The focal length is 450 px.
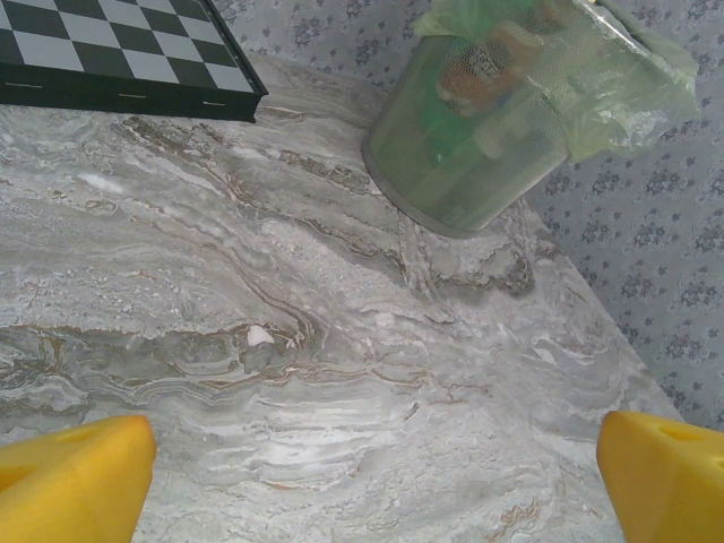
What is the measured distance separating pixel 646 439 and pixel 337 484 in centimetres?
27.6

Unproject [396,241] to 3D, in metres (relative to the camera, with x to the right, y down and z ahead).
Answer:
(0.034, -0.036, 0.518)

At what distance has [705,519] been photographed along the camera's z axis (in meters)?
0.065

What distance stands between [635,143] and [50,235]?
0.520 m

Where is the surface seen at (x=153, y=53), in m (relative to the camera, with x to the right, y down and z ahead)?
(-0.205, -0.209, 0.421)

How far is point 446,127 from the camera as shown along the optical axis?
476mm

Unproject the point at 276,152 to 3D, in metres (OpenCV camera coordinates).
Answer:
(-0.102, -0.135, 0.498)

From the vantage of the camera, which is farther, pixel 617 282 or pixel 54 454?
pixel 617 282

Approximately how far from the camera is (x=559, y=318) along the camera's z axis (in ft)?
2.005

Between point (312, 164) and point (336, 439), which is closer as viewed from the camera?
point (336, 439)

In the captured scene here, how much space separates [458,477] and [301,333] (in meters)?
0.180

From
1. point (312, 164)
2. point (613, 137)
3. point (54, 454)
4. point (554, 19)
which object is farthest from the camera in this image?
point (312, 164)

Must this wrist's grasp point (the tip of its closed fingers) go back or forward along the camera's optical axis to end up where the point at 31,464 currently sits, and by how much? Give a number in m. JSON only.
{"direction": "back", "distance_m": 0.023}

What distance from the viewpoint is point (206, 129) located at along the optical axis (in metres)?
0.461

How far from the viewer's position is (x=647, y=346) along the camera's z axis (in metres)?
0.731

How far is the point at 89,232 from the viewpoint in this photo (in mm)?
328

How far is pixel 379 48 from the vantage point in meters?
0.724

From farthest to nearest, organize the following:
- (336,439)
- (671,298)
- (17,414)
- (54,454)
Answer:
(671,298)
(336,439)
(17,414)
(54,454)

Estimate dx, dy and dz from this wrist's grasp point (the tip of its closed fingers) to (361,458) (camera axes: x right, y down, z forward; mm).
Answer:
(-6, 107, 244)

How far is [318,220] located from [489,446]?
279 millimetres

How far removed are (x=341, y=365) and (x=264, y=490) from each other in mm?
118

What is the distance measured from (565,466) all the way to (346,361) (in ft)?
0.845

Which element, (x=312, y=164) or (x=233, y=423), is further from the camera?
(x=312, y=164)

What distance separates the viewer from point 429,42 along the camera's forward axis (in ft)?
1.572

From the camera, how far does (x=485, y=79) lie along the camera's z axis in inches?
16.95

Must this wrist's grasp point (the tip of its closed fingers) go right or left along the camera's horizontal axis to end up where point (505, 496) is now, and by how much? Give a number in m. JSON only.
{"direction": "right", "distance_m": 0.119}

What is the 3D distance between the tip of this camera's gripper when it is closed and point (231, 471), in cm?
23.1
